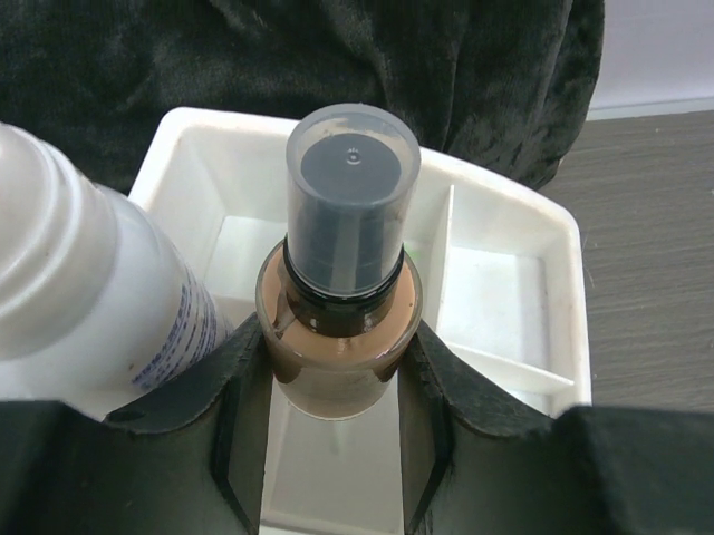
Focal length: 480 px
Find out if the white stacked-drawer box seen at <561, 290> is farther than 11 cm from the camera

Yes.

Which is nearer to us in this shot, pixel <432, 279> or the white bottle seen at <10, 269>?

The white bottle seen at <10, 269>.

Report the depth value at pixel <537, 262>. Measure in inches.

8.5 in.

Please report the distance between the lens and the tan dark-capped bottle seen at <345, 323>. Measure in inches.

4.0 in.

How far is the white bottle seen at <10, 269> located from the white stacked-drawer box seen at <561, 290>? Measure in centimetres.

18.8 cm.

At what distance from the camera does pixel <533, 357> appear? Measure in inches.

7.7 in.

